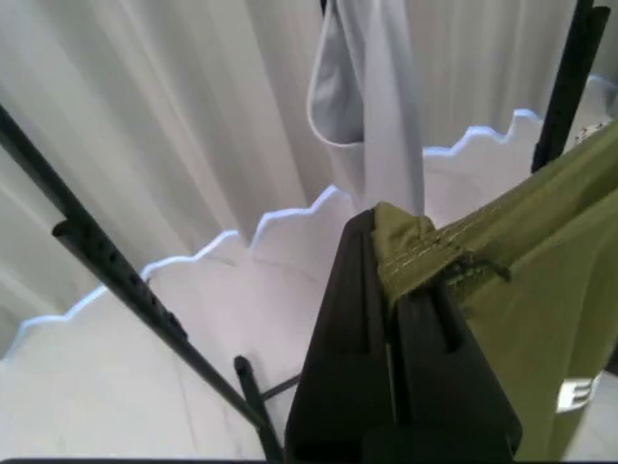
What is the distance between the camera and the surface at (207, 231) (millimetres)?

Roughly 1328 mm.

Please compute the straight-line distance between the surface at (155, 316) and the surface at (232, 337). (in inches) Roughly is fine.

About 24 in apart.

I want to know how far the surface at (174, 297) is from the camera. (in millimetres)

Somewhere near 1287 mm.

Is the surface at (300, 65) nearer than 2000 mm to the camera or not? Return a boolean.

true

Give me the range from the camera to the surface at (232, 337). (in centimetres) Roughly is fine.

Maybe 116 cm.

